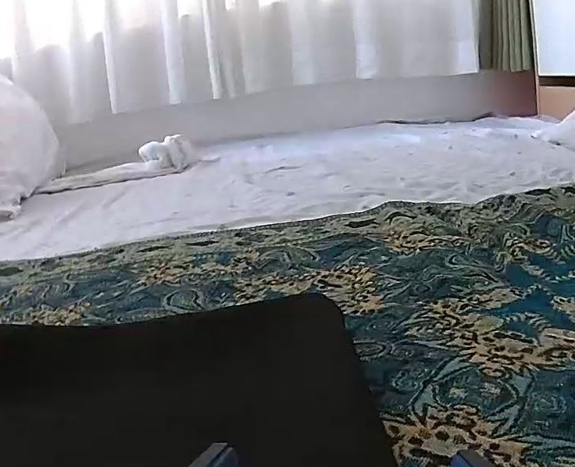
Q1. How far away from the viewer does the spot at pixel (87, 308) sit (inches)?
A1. 18.5

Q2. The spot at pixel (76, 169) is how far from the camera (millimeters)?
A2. 1689

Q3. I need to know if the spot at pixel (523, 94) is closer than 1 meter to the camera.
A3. No.

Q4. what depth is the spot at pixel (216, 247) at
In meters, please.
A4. 0.598

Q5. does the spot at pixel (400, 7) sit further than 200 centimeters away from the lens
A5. No.

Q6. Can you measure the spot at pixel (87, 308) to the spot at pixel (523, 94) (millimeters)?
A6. 1677

